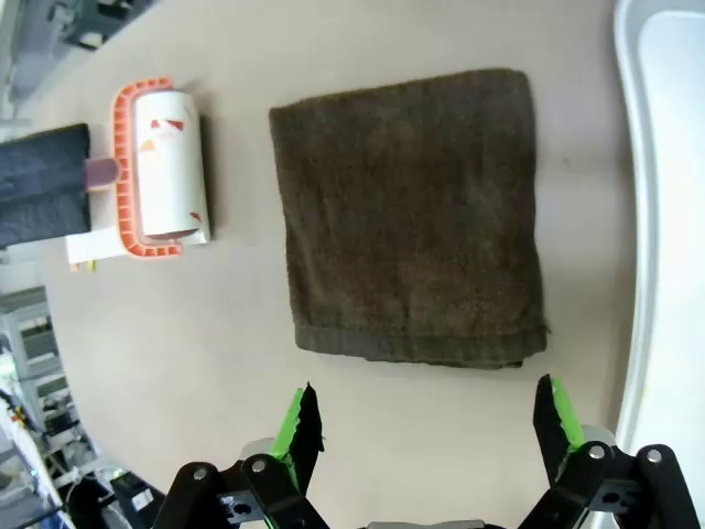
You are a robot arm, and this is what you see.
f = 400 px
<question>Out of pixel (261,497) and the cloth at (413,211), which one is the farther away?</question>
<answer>The cloth at (413,211)</answer>
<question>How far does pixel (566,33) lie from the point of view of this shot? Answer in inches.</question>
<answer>6.3 in</answer>
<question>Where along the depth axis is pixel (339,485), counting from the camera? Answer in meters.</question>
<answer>0.296 m</answer>
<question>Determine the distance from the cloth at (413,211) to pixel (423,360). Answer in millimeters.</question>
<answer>85 mm</answer>
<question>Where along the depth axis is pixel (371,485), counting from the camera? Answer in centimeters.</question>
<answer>28.0 cm</answer>
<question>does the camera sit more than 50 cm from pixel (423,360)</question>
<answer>Nope</answer>
